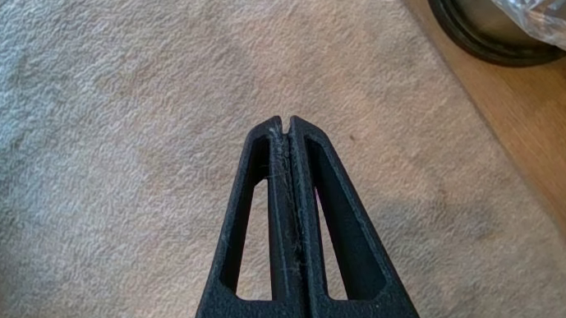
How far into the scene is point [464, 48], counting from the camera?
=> It's 68.4 centimetres away.
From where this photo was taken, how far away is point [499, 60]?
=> It's about 67.8 centimetres away.
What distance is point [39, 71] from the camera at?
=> Depth: 63.5 centimetres.
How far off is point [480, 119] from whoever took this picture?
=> I'd say 68.5 centimetres.
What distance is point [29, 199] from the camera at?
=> Its depth is about 62.9 centimetres.
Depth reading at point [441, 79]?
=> 68.2 centimetres.
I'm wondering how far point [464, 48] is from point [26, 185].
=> The distance is about 56.3 centimetres.
